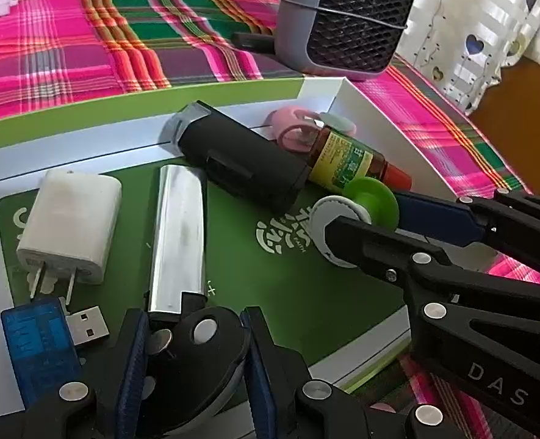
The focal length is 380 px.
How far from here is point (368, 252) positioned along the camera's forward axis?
13.9 centimetres

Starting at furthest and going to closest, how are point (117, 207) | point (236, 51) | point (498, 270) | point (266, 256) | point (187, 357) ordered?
1. point (236, 51)
2. point (498, 270)
3. point (266, 256)
4. point (117, 207)
5. point (187, 357)

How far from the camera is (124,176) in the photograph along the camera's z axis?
16.4 cm

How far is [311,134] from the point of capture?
0.663 feet

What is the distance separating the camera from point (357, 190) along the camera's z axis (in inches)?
6.82

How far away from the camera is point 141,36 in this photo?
26.2 centimetres

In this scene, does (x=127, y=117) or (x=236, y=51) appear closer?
(x=127, y=117)

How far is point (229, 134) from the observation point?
0.17 m

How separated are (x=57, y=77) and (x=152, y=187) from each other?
0.11m

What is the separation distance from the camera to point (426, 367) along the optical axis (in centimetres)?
9.6

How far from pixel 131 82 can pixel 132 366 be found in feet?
0.62

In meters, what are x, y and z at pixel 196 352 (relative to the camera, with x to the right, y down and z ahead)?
(-0.020, 0.038, 0.101)

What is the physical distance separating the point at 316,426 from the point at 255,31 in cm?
33.7

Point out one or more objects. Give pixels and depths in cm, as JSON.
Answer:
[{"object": "white charger", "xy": [69, 229], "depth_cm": 11.8}, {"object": "black rounded gadget", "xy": [191, 369], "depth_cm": 9.8}, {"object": "blue USB stick", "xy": [39, 345], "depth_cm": 9.4}, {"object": "silver bar", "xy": [176, 235], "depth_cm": 14.3}, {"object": "black case", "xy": [240, 168], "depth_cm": 16.6}]

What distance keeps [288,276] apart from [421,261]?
0.201 feet

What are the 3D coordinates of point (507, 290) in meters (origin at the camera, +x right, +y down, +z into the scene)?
(0.077, 0.021, 0.101)

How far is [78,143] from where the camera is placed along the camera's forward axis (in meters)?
0.15
